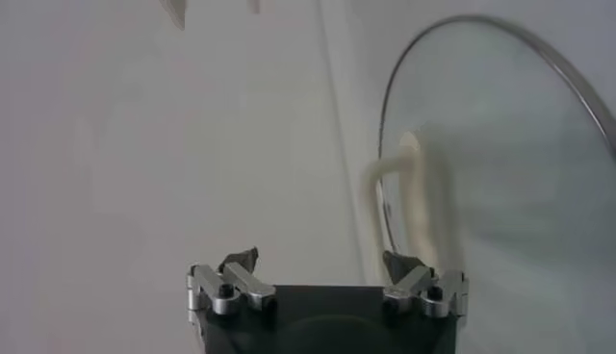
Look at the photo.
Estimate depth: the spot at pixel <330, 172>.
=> 570 mm
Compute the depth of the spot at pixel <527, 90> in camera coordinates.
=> 158 mm
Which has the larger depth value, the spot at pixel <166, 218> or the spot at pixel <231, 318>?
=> the spot at pixel <166, 218>
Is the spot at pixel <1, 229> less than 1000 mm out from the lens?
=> yes
